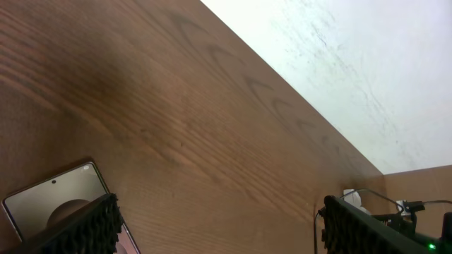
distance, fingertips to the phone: 22 centimeters
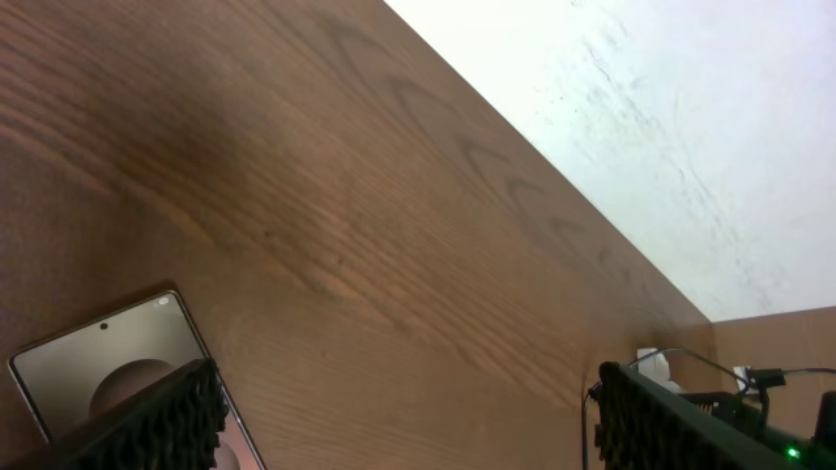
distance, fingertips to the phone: 21 centimeters
